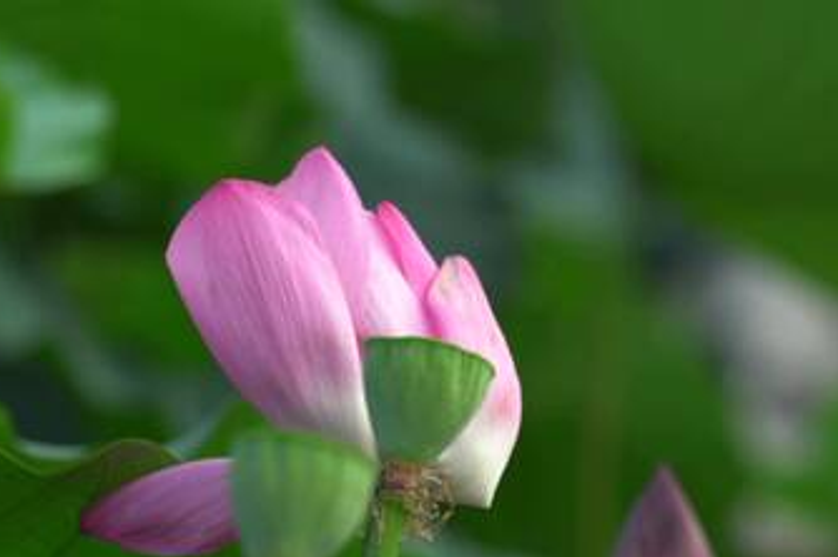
Tell me the distance from the viewpoint to the pink lotus flower near (309, 339). around 1.28m
check: width of the pink lotus flower near (309, 339) < 0.31m? Reply YES or NO. YES
Estimate how far from the lens the green seed pod near (297, 498) is. around 1.14m
